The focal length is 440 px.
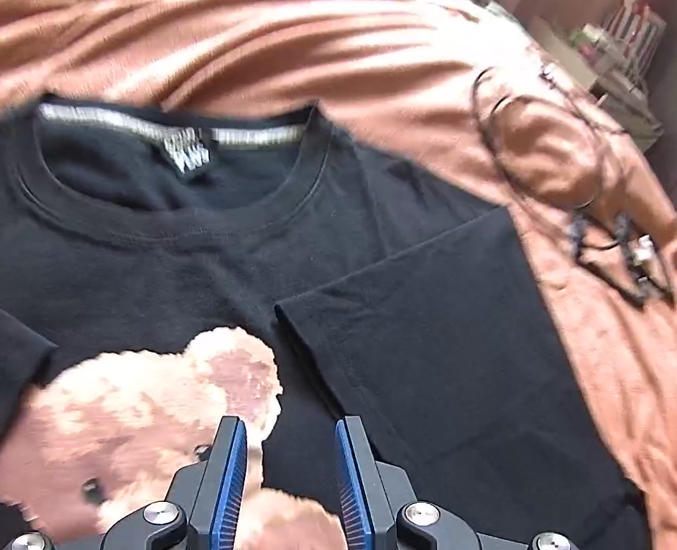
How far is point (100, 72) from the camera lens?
246 millimetres

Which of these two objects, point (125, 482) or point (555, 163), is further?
point (555, 163)

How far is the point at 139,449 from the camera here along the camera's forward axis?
0.151 m

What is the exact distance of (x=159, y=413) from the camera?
16.2 cm

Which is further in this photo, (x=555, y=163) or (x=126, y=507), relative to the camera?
(x=555, y=163)

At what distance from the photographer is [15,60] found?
225 mm

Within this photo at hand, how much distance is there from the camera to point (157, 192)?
219 mm

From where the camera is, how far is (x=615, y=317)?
0.329 m

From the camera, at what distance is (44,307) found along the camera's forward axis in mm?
163

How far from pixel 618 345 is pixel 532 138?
0.690 ft

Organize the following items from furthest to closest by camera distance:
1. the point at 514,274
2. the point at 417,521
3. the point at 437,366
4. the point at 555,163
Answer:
the point at 555,163 → the point at 514,274 → the point at 437,366 → the point at 417,521

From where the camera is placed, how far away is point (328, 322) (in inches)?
8.48

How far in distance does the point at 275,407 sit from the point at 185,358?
0.144 ft

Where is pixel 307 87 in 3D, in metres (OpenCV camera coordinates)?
(-0.020, -0.138, 0.306)

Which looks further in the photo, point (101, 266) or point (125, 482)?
point (101, 266)

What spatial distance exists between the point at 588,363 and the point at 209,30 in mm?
375

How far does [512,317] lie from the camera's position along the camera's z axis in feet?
0.885

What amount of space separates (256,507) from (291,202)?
165 millimetres

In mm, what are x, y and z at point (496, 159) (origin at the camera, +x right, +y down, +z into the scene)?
(141, -104, 367)

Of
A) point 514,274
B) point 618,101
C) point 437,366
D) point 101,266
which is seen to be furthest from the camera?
point 618,101

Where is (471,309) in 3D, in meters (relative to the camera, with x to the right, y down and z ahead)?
(0.080, 0.019, 0.259)

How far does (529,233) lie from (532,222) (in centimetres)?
1.6

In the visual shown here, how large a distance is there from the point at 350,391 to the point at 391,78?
10.52 inches
